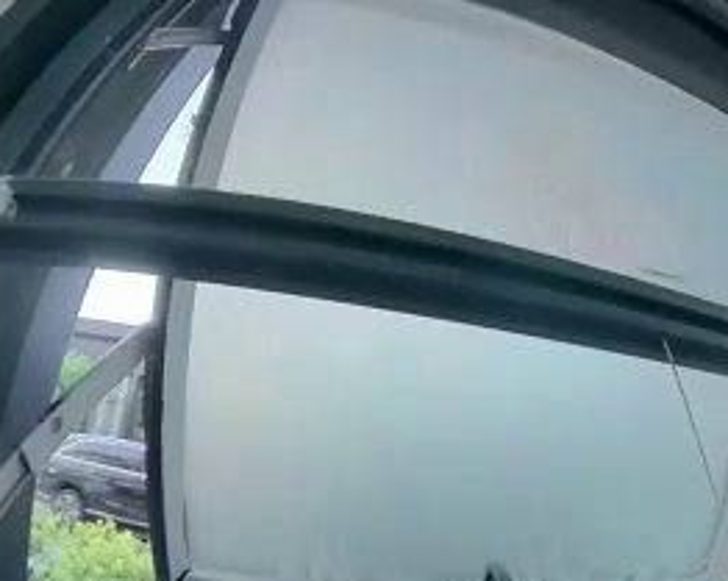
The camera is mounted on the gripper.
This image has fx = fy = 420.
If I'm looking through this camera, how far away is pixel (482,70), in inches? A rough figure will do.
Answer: Pixel (482,70) sits about 20 in away.
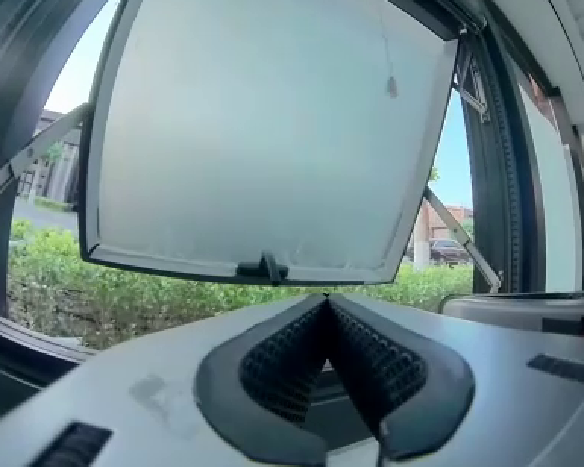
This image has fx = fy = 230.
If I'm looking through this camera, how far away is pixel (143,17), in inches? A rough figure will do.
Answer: Pixel (143,17) sits about 11 in away.
